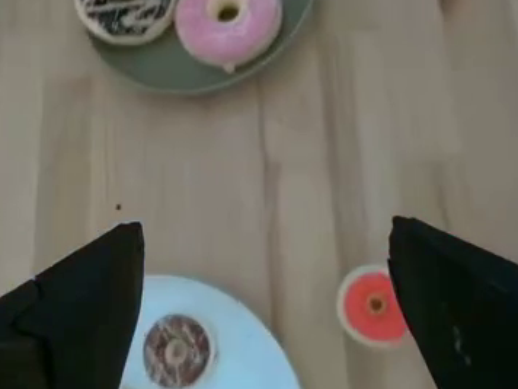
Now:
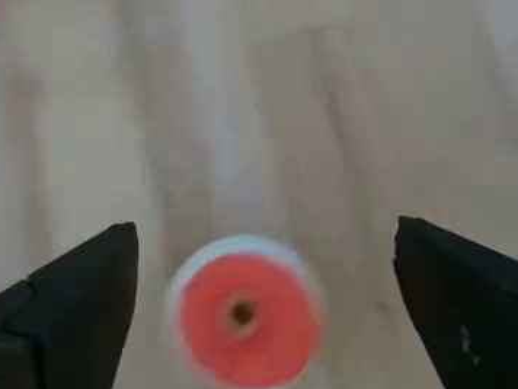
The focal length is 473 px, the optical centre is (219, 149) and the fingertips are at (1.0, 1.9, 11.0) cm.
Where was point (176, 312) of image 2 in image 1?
[342, 297]
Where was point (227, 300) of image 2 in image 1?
[368, 296]
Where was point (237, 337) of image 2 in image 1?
[371, 315]
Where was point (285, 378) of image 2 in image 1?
[393, 339]
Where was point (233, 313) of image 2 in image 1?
[370, 303]
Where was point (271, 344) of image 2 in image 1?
[388, 321]
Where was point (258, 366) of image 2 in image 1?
[380, 330]
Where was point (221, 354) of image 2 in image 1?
[362, 321]
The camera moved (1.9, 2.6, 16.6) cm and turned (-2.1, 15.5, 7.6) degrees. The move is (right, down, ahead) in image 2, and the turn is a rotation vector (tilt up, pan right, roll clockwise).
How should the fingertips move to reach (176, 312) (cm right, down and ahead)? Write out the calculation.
Match in image 1: (342, 297)
Lens distortion: small
Corrected for the turn = (342, 297) rotated by (2.1, -15.5, -7.6) degrees = (228, 265)
Shift in x = 228 - 176 = 52 px
Pixels from centre = 228 - 219 = 9 px
Depth = (focal length * move right - pixels from centre * move ahead) / shift = (473 * 1.9 - 9 * 16.6) / 52 = (898.7 - 149.4) / 52 = 749.3 / 52 = 14.4 cm
Right of the camera = (x - centre x) * depth / focal length = (176 - 219) * 14.4 / 473 = -1.3 cm
Down from the camera = (y - centre y) * depth / focal length = (312 - 149) * 14.4 / 473 = 5.0 cm
From the fingertips = (right, down, depth) - fingertips = (-1.3, 5.0, 14.4) - (1.0, 1.9, 11.0) = (-2.3, 3.1, 3.4) cm
Between the fingers? no
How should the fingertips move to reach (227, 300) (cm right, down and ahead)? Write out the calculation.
Match in image 1: (368, 296)
Lens distortion: small
Corrected for the turn = (368, 296) rotated by (2.1, -15.5, -7.6) degrees = (251, 259)
Shift in y = 259 - 300 = -41 px
Pixels from centre = 259 - 149 = 110 px
Depth = (focal length * move down - pixels from centre * move ahead) / shift = (473 * 2.6 - 110 * 16.6) / (-41) = (1229.8 - 1826) / (-41) = -596.2 / (-41) = 14.5 cm
Right of the camera = (x - centre x) * depth / focal length = (227 - 219) * 14.5 / 473 = 0.2 cm
Down from the camera = (y - centre y) * depth / focal length = (300 - 149) * 14.5 / 473 = 4.6 cm
From the fingertips = (right, down, depth) - fingertips = (0.2, 4.6, 14.5) - (1.0, 1.9, 11.0) = (-0.8, 2.7, 3.5) cm
Between the fingers? no
